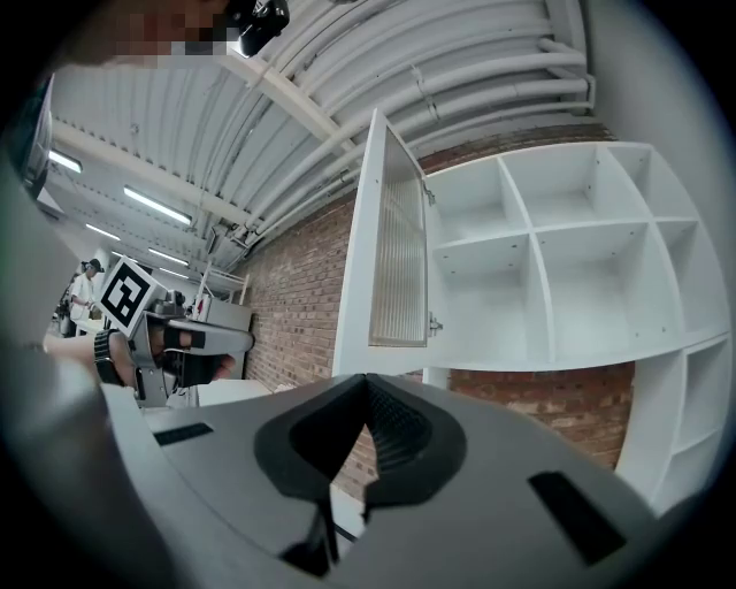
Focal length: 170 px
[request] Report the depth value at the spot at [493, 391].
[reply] about 496 millimeters
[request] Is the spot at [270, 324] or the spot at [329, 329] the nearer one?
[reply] the spot at [329, 329]
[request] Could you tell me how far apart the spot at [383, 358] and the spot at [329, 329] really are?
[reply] about 884 millimeters
